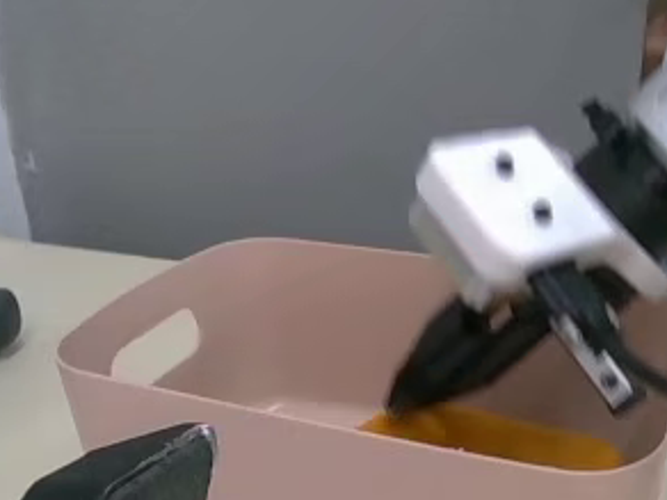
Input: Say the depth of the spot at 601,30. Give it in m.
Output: 0.650 m
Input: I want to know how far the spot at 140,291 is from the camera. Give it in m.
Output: 0.425 m
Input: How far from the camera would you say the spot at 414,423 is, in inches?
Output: 14.3 in
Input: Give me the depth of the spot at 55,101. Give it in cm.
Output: 84.6 cm
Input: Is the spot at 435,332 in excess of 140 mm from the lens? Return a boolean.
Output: true
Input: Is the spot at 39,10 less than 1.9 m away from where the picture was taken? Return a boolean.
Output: true
